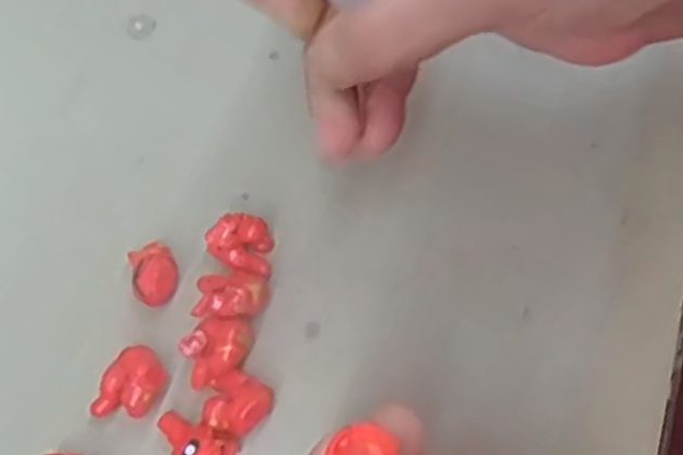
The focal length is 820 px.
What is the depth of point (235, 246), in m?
0.265
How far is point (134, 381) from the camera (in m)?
0.248
